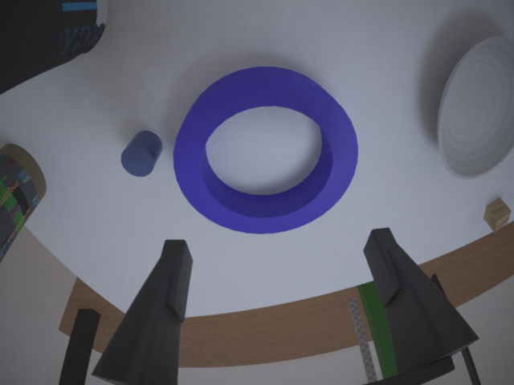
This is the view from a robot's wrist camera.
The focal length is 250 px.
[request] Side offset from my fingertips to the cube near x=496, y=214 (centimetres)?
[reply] Right: 27.2 cm
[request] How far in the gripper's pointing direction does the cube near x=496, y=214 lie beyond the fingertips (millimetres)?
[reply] 61 mm
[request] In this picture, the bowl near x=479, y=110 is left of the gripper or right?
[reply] Right
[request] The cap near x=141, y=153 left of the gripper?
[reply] Yes
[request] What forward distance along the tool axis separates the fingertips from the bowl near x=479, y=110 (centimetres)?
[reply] 7.3 cm
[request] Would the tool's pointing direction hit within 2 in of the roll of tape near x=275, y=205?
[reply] Yes
